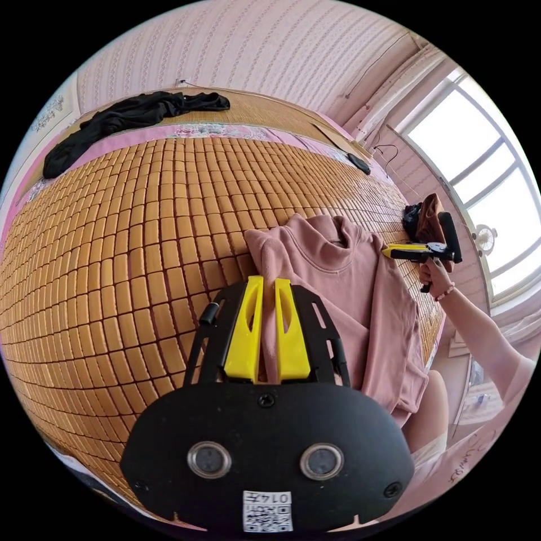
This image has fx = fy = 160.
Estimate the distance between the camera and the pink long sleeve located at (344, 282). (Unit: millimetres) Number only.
255

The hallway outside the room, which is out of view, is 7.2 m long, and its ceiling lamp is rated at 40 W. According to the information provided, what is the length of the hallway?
The hallway is stated to be 7.2 m long.

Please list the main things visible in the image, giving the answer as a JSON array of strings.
["black and yellow gripper", "pink garment", "brown tiled mat", "black garment", "person's arm and hand", "handheld black and yellow device", "window", "patterned wall", "QR code label"]

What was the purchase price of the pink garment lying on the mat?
The photo cannot show this.

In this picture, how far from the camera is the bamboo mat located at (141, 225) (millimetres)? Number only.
168

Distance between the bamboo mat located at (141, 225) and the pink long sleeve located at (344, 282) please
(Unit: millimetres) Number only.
324

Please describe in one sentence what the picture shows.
A fisheye view shows a black and yellow gripper over a pink garment on a brown tiled mat, while a person's hand at the right holds another black and yellow device near a bright window.

